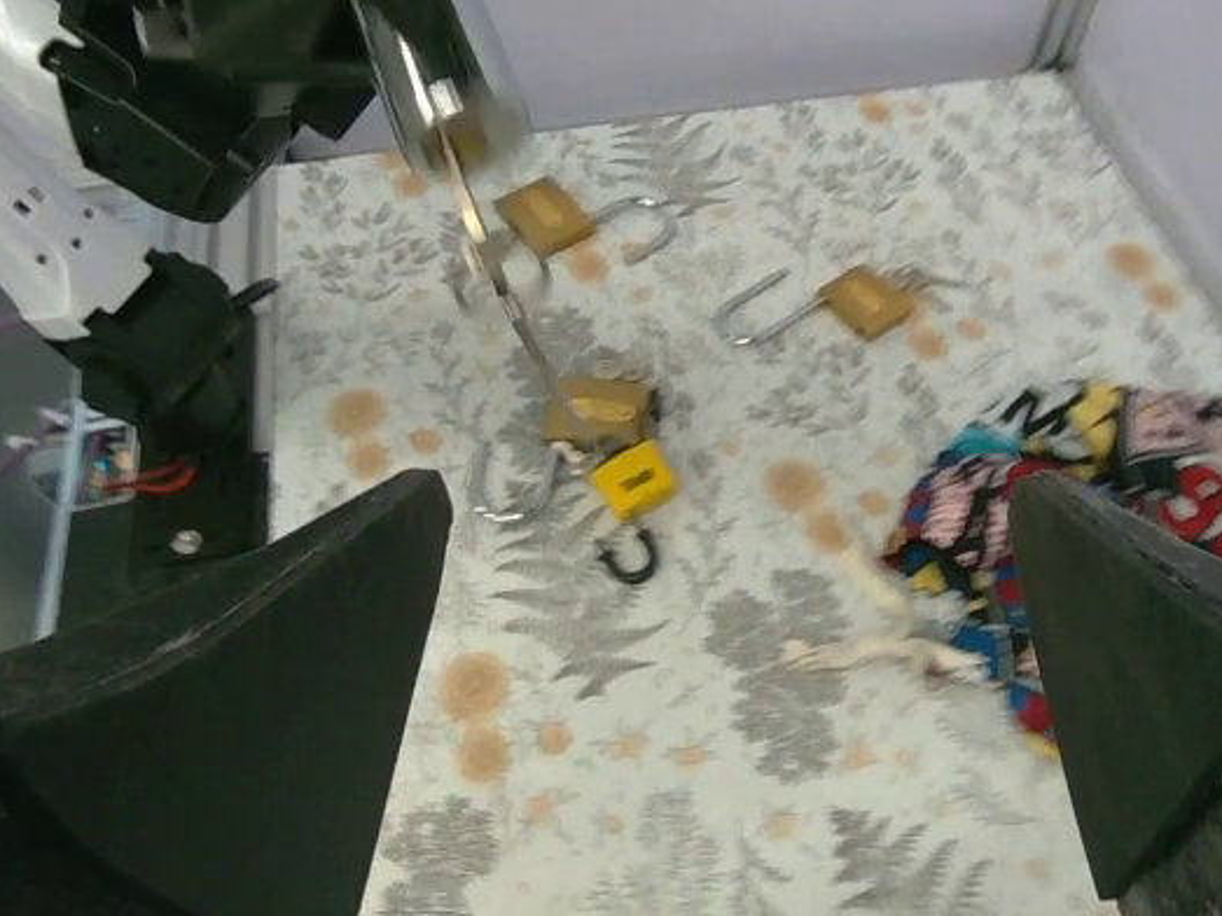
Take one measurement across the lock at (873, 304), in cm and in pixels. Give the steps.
Actual size ≈ 5.8 cm
Edge pixels: (842, 273), (895, 326)
Size in pixels = √((895 − 842)² + (326 − 273)²) = 75 px
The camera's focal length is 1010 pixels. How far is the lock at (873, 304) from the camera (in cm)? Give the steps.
Distance from the camera = focal length × actual size / size in pixels = 1010 × 5.8 / 75 = 78.1 cm
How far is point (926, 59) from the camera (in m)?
0.975
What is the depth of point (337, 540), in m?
0.111
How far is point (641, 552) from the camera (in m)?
0.641
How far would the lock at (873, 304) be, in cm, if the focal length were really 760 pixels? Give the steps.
Distance from the camera = focal length × actual size / size in pixels = 760 × 5.8 / 75 = 58.8 cm
